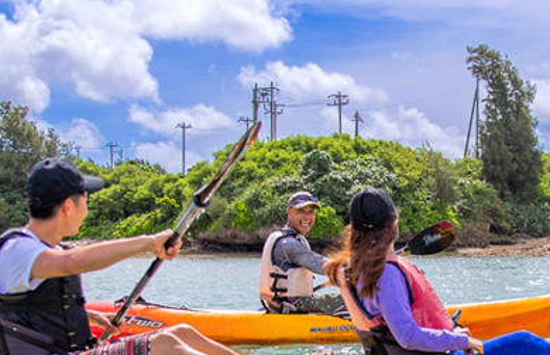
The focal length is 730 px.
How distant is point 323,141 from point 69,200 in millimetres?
37329

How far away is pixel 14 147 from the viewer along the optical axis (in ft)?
153

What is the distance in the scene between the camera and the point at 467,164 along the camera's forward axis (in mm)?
41622

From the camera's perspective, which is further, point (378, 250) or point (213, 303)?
point (213, 303)

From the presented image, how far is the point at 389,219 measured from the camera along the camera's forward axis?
3743 mm

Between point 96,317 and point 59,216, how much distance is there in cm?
191

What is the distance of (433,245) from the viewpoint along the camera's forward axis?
446cm

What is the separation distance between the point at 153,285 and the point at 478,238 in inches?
874

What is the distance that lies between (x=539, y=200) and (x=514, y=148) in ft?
11.0

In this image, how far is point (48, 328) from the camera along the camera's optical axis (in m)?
4.21

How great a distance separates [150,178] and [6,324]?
133ft

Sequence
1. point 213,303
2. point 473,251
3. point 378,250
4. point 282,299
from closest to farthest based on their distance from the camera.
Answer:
point 378,250 → point 282,299 → point 213,303 → point 473,251

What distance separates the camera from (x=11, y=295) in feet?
13.1

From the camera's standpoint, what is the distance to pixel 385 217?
374 centimetres

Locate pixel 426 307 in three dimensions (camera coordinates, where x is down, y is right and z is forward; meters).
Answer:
(0.73, 0.85, 4.01)

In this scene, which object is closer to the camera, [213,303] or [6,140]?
[213,303]

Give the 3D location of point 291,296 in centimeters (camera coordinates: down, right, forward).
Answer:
(131, 19, 803)

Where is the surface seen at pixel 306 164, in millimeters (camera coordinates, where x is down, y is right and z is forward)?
(-654, 1615, 36450)

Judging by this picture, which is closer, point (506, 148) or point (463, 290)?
point (463, 290)

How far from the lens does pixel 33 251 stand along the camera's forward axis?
12.5 ft

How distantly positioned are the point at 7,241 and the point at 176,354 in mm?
1125

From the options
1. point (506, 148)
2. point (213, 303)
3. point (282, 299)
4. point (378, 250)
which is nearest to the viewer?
point (378, 250)

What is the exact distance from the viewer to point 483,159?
41419 millimetres
